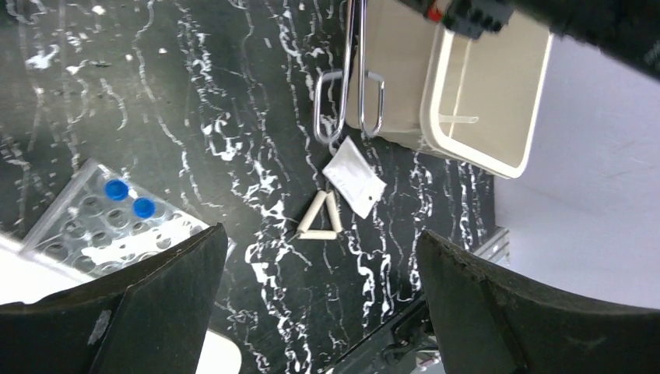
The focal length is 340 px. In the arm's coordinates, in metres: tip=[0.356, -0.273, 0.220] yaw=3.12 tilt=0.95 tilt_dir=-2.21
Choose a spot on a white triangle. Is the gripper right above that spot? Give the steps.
White triangle: at (321, 221)
Where the gripper would land: (181, 183)
Gap right in the image ≈ 0.159 m
Gap up in the image ≈ -0.060 m
Image right, in the arm's axes = (cos(yaw), sin(yaw)) = (cos(3.12), sin(3.12)) = (-1.000, 0.022)
Image up, in the arm's axes = (-sin(yaw), cos(yaw)) = (-0.022, -1.000)
Move = gap right × image right + gap up × image up = 0.159 × (-1.000, 0.022) + (-0.060) × (-0.022, -1.000) = (-0.158, 0.063) m
Goal = tip + move = (0.356, -0.273) + (-0.158, 0.063) = (0.198, -0.210) m
Distance to move = √((-0.158)² + 0.063²) = 0.170 m
Lined up (within 0.02 m)? 0.170 ≥ 0.02, so no
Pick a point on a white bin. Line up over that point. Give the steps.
White bin: at (475, 86)
Where the gripper would land: (181, 183)
Gap right in the image ≈ 0.377 m
Gap up in the image ≈ 0.113 m
Image right, in the arm's axes = (cos(yaw), sin(yaw)) = (cos(3.12), sin(3.12)) = (-1.000, 0.022)
Image up, in the arm's axes = (-sin(yaw), cos(yaw)) = (-0.022, -1.000)
Move = gap right × image right + gap up × image up = 0.377 × (-1.000, 0.022) + 0.113 × (-0.022, -1.000) = (-0.379, -0.105) m
Goal = tip + move = (0.356, -0.273) + (-0.379, -0.105) = (-0.023, -0.378) m
Distance to move = √((-0.379)² + (-0.105)²) = 0.393 m
Already lined up (within 0.02 m)? 0.393 ≥ 0.02, so no
